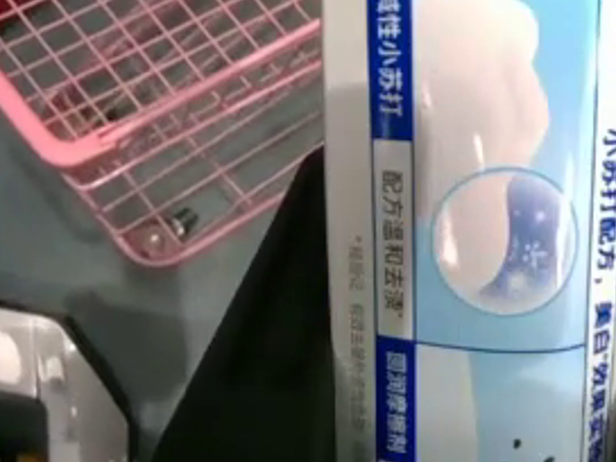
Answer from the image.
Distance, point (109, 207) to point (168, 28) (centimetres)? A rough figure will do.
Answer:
Around 30 centimetres
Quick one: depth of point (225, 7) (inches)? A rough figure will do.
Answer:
Around 46 inches
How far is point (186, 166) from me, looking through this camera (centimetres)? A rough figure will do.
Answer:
Around 116 centimetres
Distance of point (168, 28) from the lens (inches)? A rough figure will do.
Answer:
Around 47 inches
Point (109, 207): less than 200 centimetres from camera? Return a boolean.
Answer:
True
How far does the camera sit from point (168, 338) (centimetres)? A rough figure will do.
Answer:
Around 117 centimetres
